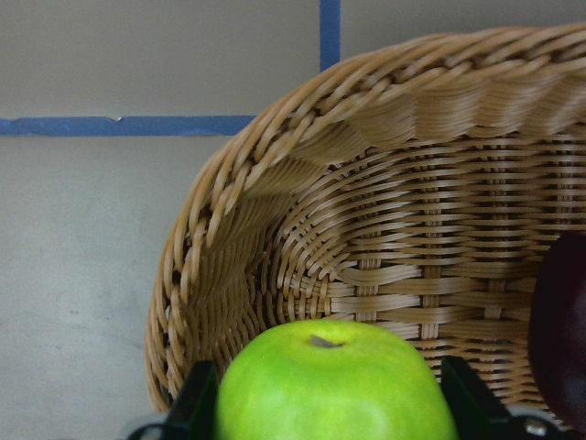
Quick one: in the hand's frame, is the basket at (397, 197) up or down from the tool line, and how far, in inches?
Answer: Up by 2.5in.
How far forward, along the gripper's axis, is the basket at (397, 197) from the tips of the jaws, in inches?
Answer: 2.1in.
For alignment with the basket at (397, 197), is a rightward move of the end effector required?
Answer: Yes.
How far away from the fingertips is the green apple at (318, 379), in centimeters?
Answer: 3.2cm.
